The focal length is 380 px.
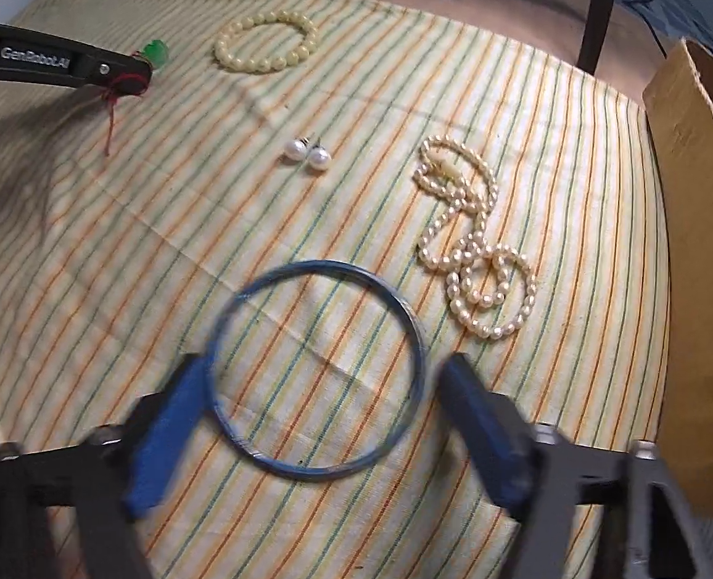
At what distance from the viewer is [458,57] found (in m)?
0.177

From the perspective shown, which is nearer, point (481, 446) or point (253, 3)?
point (481, 446)

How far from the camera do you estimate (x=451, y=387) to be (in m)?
0.107

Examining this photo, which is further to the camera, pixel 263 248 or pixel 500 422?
pixel 263 248

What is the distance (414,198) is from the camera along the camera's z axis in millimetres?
140

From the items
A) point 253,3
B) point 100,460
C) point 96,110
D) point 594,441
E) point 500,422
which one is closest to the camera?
point 100,460

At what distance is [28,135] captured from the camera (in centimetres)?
14.2

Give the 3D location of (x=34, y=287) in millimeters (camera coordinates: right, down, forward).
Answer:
(-132, 2, 116)

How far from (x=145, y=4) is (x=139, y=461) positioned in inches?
11.70

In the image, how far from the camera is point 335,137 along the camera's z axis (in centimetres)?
14.9

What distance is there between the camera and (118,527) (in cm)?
4.6

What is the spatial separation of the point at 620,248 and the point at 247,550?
0.608ft

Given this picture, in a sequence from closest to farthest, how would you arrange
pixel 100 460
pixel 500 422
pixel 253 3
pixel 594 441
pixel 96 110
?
pixel 100 460 < pixel 500 422 < pixel 594 441 < pixel 96 110 < pixel 253 3

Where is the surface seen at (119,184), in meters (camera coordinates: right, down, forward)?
(-0.100, -0.044, 0.135)

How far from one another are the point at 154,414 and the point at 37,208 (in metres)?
0.129

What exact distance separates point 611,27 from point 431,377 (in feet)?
1.274

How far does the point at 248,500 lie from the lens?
3.94 inches

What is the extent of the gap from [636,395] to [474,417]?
0.088m

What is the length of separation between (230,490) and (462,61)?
223 mm

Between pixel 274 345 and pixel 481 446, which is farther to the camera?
pixel 274 345

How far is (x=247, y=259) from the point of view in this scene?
0.127 meters

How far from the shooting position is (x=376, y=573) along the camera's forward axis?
95 mm

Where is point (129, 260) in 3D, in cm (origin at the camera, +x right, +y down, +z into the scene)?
(-8.4, -1.0, 12.3)
